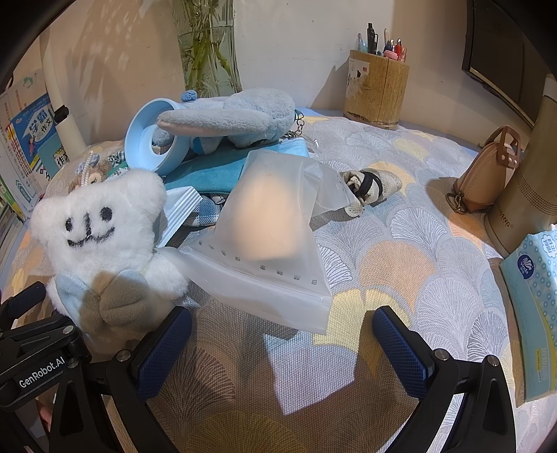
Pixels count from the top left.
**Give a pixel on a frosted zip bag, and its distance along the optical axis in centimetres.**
(x=272, y=237), 10 cm

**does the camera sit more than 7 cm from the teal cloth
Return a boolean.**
true

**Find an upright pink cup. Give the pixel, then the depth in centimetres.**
upright pink cup not visible

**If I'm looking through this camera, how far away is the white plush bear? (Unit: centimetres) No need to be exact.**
7

